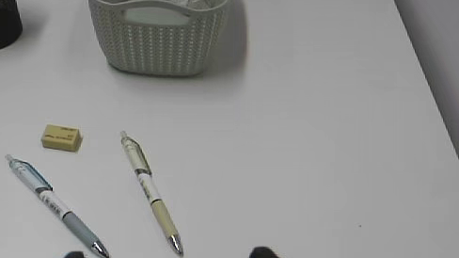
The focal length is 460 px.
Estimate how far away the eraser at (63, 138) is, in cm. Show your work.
True size ≈ 3.6 cm
Edge pixels: (43, 135), (81, 141)
Size in the image = √((81 - 43)² + (141 - 135)²) = 38 px
Depth = focal length × true size / size in the image = 460 × 3.6 / 38 = 43.6 cm
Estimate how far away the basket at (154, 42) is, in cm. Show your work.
True size ≈ 13.2 cm
Edge pixels: (94, 29), (222, 29)
Size in the image = 222 - 94 = 128 px
Depth = focal length × true size / size in the image = 460 × 13.2 / 128 = 47.4 cm
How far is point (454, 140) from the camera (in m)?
0.491
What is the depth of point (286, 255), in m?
0.383
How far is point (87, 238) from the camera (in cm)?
37.7
